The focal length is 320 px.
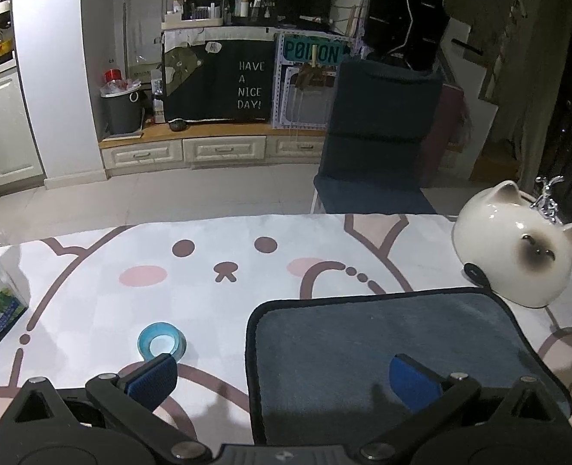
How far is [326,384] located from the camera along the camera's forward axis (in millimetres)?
223

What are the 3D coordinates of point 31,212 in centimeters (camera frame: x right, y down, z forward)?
(-153.0, -19.4, 150.7)

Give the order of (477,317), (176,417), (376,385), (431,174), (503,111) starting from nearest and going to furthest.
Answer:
1. (176,417)
2. (376,385)
3. (477,317)
4. (431,174)
5. (503,111)

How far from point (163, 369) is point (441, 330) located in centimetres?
25.7

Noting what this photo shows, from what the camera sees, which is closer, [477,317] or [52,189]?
[477,317]

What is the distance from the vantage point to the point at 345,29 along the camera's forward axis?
159.6cm

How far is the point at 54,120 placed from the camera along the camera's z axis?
1.426m

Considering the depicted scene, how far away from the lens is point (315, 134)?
1.879 metres

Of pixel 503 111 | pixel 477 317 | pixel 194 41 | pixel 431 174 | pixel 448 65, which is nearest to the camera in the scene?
pixel 477 317

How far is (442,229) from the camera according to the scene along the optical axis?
0.410 meters

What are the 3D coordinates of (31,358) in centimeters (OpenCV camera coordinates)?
(-23.5, 10.4, 20.9)

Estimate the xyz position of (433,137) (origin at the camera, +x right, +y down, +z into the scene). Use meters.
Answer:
(0.873, -0.592, 1.732)

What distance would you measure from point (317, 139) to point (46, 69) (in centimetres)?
165.3

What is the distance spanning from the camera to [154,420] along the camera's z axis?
0.065 meters

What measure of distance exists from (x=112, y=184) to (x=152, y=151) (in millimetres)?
314

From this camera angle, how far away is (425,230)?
0.403 metres

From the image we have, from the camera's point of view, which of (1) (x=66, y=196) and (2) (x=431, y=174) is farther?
(2) (x=431, y=174)

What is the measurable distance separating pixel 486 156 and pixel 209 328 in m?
2.702

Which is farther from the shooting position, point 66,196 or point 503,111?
point 503,111

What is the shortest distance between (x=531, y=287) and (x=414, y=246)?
159 millimetres

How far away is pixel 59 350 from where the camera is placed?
0.222 m

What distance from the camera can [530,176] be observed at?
2.221 metres

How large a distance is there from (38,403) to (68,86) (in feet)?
6.205
